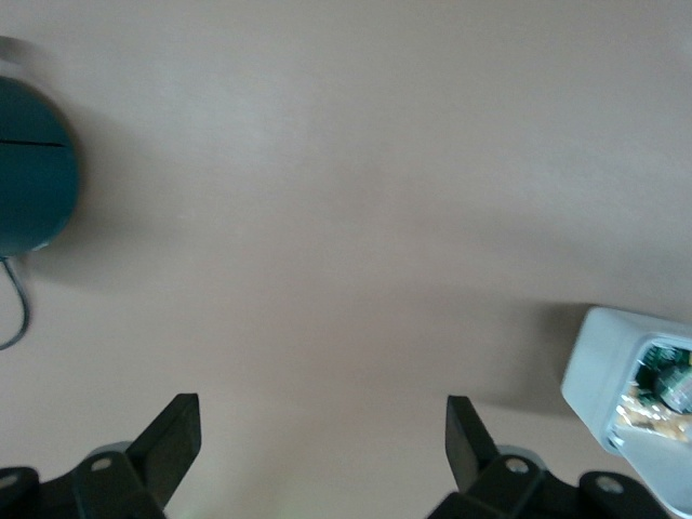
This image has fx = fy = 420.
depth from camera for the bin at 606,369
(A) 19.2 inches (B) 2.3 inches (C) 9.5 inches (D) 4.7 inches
(A) 19.2 inches
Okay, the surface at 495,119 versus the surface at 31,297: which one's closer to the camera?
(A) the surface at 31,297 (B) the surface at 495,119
(B) the surface at 495,119
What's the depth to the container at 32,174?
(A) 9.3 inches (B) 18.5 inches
(B) 18.5 inches
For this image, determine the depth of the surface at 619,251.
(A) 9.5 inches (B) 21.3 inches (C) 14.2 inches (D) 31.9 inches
(B) 21.3 inches
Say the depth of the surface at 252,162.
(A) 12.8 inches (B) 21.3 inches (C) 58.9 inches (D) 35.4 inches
(B) 21.3 inches
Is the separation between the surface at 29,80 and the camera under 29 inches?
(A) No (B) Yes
(B) Yes
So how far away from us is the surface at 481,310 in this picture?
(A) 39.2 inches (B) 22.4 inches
(B) 22.4 inches
